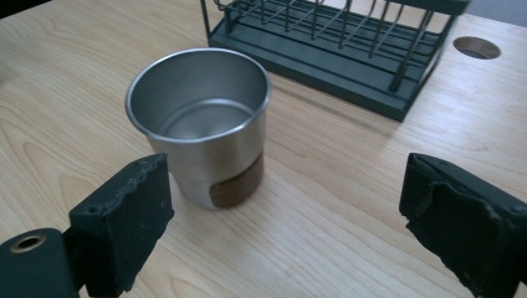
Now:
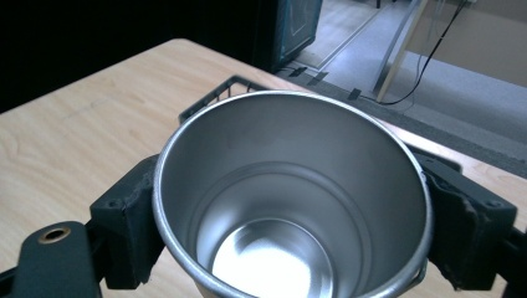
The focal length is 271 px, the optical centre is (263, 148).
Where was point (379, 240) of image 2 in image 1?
on the gripper
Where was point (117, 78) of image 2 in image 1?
out of view
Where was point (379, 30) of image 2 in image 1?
out of view
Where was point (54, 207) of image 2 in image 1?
[87, 63]
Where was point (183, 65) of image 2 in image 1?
out of view
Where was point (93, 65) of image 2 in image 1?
hidden
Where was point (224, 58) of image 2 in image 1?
out of view
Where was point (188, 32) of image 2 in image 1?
out of view
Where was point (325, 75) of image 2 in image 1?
hidden
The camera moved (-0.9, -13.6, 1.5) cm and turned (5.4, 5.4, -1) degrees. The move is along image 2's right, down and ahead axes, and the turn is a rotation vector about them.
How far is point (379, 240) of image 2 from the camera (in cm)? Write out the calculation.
In image 1: it moves with the camera, so can't triangulate
Depth by eye: about 8.7 cm
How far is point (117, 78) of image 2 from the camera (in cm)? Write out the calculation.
In image 1: out of view, so can't triangulate
Depth by eye: about 45.4 cm
